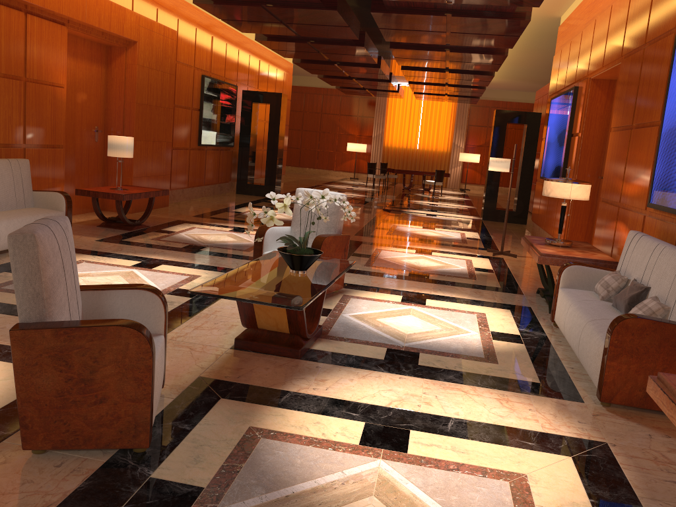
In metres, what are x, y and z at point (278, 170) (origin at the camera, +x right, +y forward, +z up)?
(-1.45, 14.23, 1.45)

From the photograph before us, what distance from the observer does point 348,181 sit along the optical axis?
914 inches

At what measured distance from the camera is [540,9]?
10700 millimetres

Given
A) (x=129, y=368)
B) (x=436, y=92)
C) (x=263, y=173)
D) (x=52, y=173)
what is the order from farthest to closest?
1. (x=436, y=92)
2. (x=263, y=173)
3. (x=52, y=173)
4. (x=129, y=368)

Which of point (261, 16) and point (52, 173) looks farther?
point (261, 16)

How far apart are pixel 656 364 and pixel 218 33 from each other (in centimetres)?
1144

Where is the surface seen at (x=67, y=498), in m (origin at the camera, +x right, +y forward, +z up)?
(-1.04, 2.25, -1.03)

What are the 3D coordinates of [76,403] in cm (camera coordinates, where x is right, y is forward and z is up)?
(-111, 247, -73)

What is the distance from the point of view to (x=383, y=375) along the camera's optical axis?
3744mm

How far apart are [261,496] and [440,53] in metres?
9.94

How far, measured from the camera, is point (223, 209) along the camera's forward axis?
1117cm

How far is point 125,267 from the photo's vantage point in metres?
5.98

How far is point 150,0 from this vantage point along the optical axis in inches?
385

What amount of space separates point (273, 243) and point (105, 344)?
3232 millimetres

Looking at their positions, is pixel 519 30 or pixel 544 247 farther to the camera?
pixel 519 30

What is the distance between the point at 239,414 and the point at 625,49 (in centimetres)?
585

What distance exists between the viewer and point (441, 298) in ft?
19.3

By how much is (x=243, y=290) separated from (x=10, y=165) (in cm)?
442

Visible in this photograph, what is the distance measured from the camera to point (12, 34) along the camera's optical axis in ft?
22.3

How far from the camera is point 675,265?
3814mm

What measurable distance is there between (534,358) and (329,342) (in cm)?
152

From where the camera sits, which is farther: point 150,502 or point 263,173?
point 263,173

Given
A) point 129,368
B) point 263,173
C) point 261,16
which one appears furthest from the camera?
point 263,173
